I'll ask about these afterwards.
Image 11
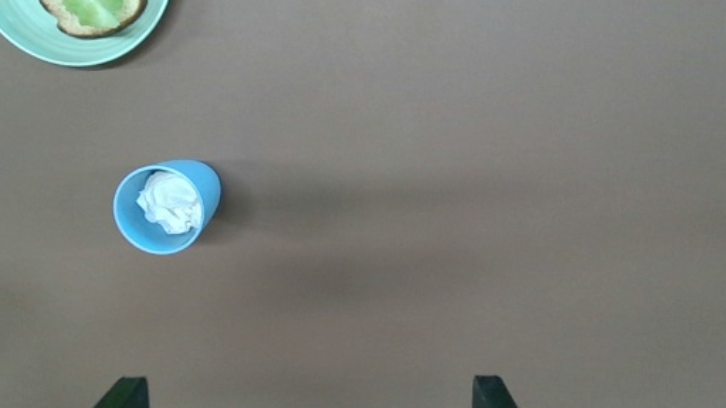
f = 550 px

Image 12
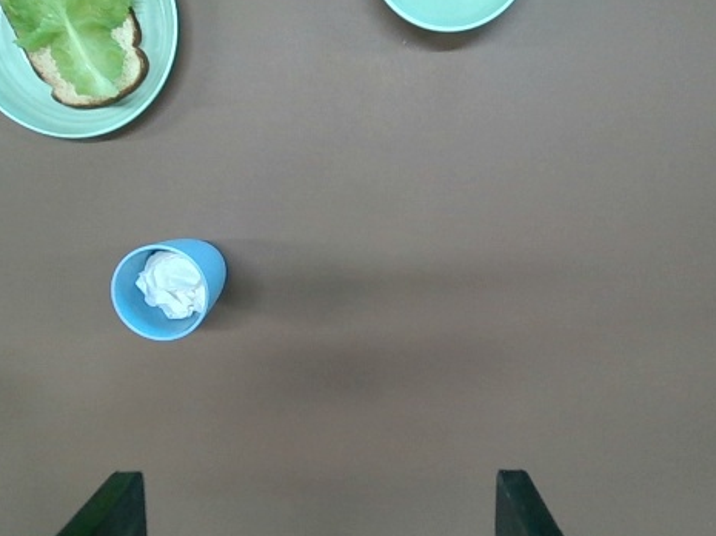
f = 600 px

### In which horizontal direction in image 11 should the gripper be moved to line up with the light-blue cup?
left

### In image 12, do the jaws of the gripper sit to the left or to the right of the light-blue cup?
right

